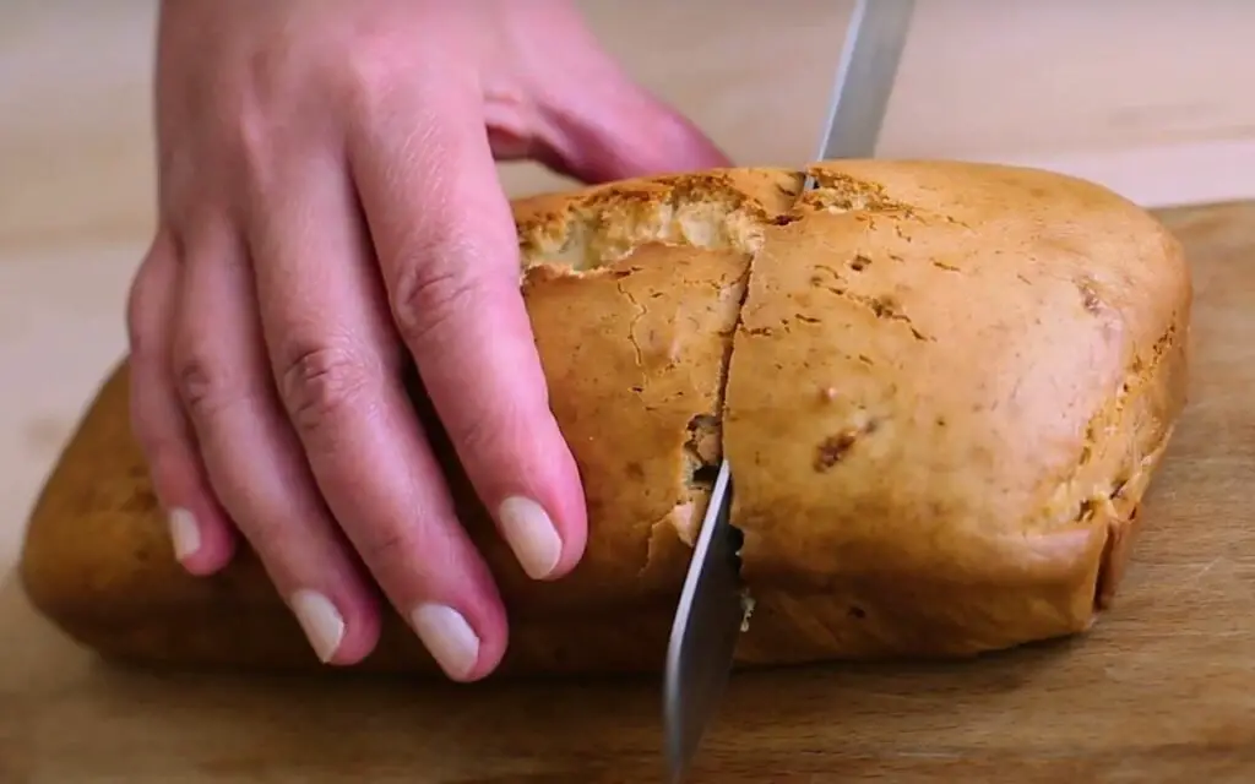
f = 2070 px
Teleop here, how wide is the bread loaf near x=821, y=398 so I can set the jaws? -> 90 mm.
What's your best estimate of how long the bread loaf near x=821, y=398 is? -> 215 mm.
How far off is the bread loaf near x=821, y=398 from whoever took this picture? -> 366 mm.
